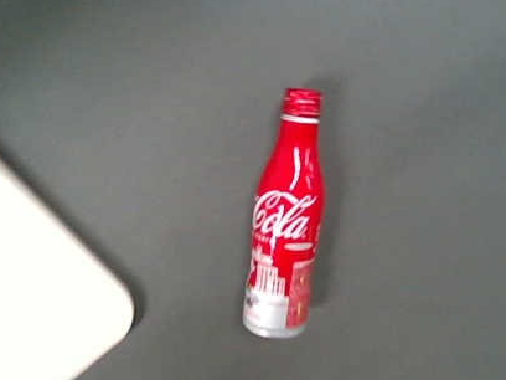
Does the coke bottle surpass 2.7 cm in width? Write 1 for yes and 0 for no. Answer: 1
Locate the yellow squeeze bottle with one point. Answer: Not visible.
